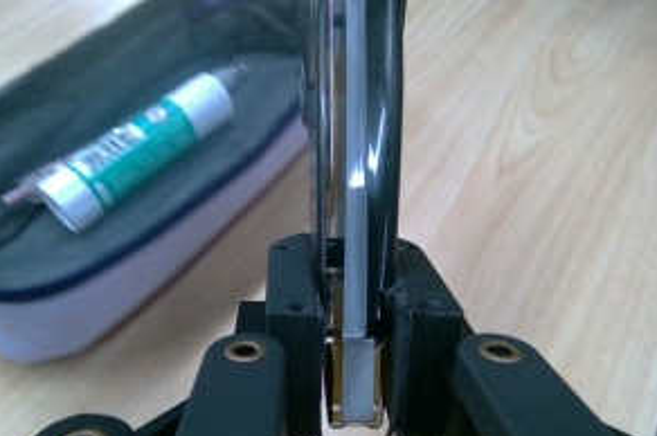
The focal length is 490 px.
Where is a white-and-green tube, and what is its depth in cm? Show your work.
Position in the image: (136, 144)
Edges: (50, 207), (221, 86)
Apparent span = sqrt((221 - 50)**2 + (207 - 86)**2) = 209 px
Real span ~ 9.7 cm
Depth = focal length * real span / apparent span = 490 * 9.7 / 209 = 22.7 cm
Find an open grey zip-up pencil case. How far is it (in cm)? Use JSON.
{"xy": [75, 304], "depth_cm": 15.1}
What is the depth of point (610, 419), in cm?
14.7
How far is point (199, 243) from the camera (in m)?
0.18
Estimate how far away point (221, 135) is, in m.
0.24
